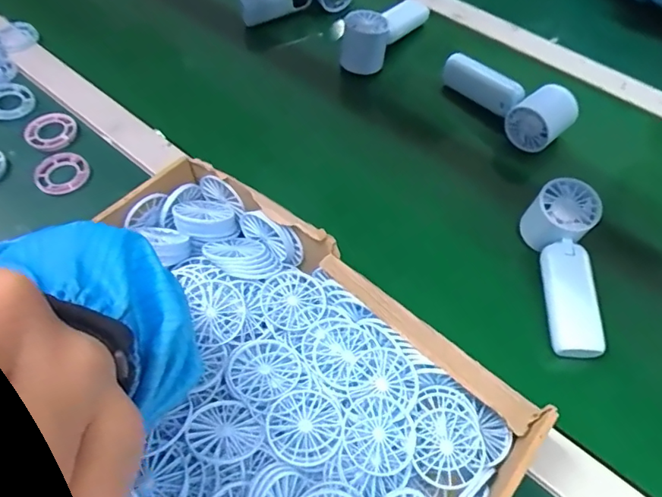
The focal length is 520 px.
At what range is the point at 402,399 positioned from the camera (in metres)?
0.360

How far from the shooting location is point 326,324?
1.290ft

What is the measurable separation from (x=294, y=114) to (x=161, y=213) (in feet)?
1.579

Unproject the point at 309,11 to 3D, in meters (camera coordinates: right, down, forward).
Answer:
(-0.029, -0.316, 0.687)

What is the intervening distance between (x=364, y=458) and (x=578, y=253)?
26.4cm

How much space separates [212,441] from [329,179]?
694 millimetres

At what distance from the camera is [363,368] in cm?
36.9

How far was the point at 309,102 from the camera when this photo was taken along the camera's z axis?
823mm

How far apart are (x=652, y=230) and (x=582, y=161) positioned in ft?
0.518

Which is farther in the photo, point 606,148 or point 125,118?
point 606,148

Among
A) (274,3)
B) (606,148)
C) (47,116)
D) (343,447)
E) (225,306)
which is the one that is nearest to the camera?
(343,447)

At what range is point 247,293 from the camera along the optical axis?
0.406 m

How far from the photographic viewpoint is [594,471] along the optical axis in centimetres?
38.7

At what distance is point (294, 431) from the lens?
0.337 metres

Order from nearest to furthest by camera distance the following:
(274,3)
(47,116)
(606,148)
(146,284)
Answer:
(146,284) → (47,116) → (274,3) → (606,148)

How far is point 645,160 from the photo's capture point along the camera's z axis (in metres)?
0.826

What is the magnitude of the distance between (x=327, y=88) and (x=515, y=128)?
0.325m

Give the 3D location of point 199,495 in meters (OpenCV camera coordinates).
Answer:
(-0.080, 0.149, 0.313)

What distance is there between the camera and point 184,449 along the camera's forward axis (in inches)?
12.80

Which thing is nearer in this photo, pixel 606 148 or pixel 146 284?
pixel 146 284

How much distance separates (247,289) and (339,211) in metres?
0.641

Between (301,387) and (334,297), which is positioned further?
(334,297)

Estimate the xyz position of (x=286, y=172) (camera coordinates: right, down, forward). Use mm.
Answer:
(-86, -146, 1002)
